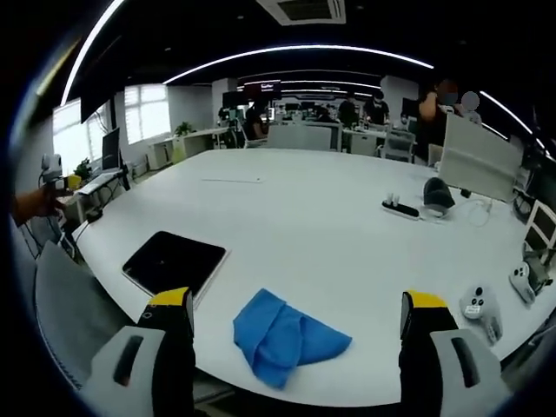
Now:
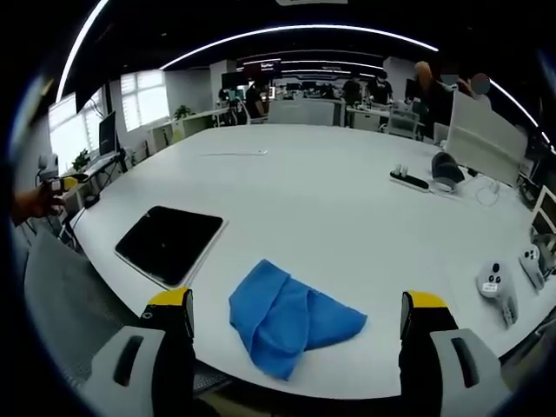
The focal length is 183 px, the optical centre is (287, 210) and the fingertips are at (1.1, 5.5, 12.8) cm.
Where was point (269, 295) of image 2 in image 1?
[268, 319]
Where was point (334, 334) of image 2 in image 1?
[323, 352]
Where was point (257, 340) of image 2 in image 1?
[258, 356]
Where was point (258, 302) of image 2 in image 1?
[258, 325]
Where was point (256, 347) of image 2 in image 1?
[257, 362]
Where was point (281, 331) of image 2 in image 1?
[277, 349]
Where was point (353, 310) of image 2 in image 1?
[340, 333]
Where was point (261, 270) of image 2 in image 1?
[261, 298]
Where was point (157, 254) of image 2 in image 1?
[163, 278]
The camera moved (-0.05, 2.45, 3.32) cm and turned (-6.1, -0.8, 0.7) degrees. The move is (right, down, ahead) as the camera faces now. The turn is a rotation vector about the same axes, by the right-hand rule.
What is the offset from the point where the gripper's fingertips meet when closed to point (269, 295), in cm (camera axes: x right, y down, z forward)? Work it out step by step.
Same point in image 1: (268, 319)
Lens distortion: too large to triangulate
Depth ≈ 18.6 cm
Right of the camera ≈ -1.9 cm
Down from the camera ≈ 9.5 cm
Offset = (right, down, depth) − fingertips = (-1.9, 9.5, 18.6) − (1.1, 5.5, 12.8) = (-3.0, 4.0, 5.8) cm
Would closing now pinch that exact spot? no
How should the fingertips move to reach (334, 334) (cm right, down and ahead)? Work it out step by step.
Same point in image 1: (323, 352)
Lens distortion: too large to triangulate
Depth ≈ 14.7 cm
Right of the camera ≈ 4.7 cm
Down from the camera ≈ 12.5 cm
Offset = (right, down, depth) − fingertips = (4.7, 12.5, 14.7) − (1.1, 5.5, 12.8) = (3.6, 7.0, 1.9) cm
Would closing now pinch that exact spot? no
